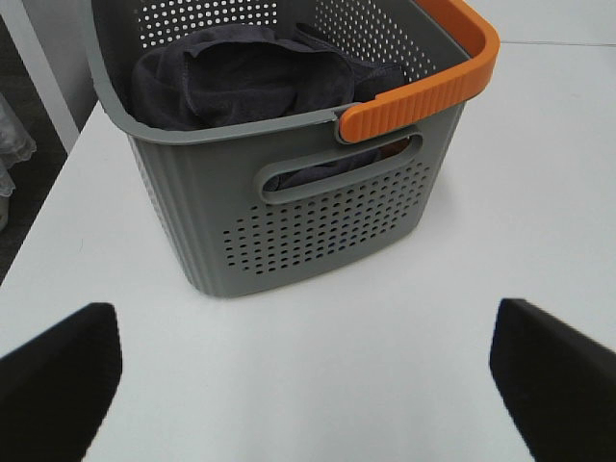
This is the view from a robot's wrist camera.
Determine the left-right offset of the orange handle near x=423, y=95 from the fingertips. (in cm)

right 7.4cm

Measure the gap from the fingertips to the grey basket near x=319, y=217. (in cm)

22.9cm

How far is the orange handle near x=423, y=95 from me, looking through this camera in cm?

28.8cm

